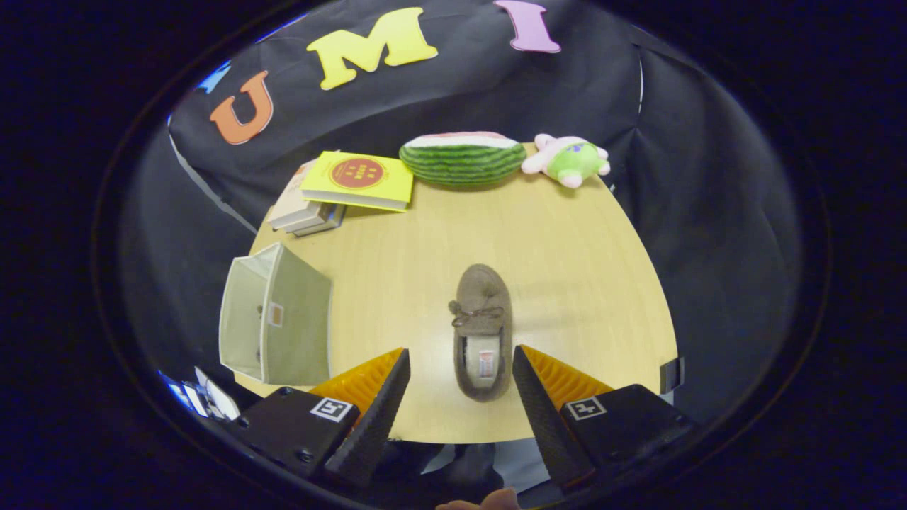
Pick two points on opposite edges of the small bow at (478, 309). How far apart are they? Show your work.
Physical size ≈ 6.7 cm
Edges: (453, 314), (501, 306)
Size in pixels = √((501 - 453)² + (314 - 306)²) = 49 px
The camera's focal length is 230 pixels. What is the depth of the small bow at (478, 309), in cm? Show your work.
Distance = focal length × physical size / size in pixels = 230 × 6.7 / 49 = 31.4 cm
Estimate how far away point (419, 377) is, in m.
0.307
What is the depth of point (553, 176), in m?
0.459
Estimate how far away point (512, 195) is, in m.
0.494
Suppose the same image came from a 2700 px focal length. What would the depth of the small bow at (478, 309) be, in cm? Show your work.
Distance = focal length × physical size / size in pixels = 2700 × 6.7 / 49 = 369.2 cm
